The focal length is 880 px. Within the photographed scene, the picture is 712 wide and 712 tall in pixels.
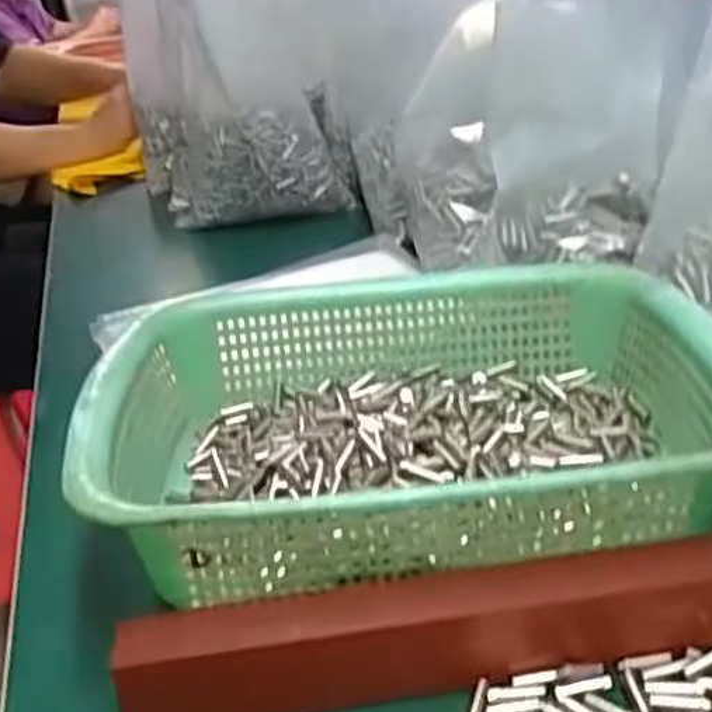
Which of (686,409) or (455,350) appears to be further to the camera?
(455,350)

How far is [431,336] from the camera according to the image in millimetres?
522

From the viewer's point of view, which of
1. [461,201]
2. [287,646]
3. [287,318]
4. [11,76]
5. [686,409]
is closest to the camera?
[287,646]

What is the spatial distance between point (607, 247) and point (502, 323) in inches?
3.81

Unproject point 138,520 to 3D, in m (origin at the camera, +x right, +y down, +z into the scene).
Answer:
(-0.080, 0.060, 0.324)

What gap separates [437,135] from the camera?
0.748m

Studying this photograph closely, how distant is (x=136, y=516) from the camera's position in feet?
1.065

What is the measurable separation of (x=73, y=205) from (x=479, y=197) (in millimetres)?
552

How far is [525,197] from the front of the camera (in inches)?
22.50

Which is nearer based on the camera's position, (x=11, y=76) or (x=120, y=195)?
(x=120, y=195)

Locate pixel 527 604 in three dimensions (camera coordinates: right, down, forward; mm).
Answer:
(63, 91, 319)

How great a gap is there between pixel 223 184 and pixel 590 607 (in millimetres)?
641

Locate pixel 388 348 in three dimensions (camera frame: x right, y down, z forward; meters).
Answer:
(0.019, -0.004, 0.525)

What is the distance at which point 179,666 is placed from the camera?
314mm

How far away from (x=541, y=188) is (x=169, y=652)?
0.378 meters

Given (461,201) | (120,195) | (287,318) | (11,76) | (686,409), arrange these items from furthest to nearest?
(11,76), (120,195), (461,201), (287,318), (686,409)

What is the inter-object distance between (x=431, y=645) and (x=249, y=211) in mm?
623

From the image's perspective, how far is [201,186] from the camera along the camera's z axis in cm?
88.2

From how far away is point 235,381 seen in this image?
521 millimetres

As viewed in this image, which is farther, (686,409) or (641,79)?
(641,79)

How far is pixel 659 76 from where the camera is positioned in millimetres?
528

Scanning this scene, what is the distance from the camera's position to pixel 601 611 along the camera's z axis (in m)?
0.320

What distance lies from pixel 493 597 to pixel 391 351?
0.739ft
